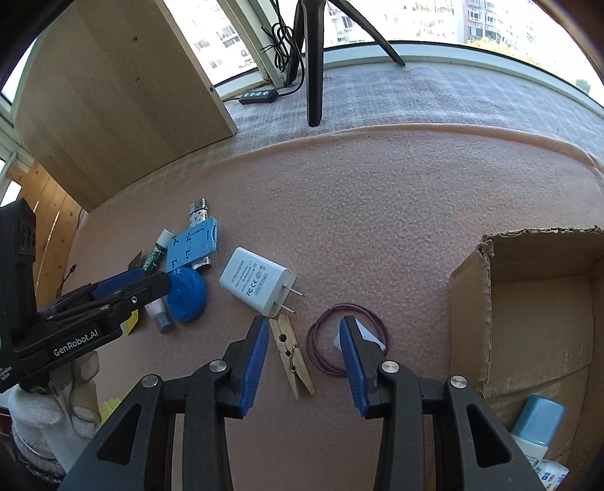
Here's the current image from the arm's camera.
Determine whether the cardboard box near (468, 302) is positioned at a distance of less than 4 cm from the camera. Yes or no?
no
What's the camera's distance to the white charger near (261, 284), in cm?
15.6
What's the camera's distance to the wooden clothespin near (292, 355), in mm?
145
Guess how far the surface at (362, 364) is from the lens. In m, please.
0.078
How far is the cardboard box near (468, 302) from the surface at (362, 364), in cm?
6.3
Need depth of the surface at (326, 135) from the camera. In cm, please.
21.0
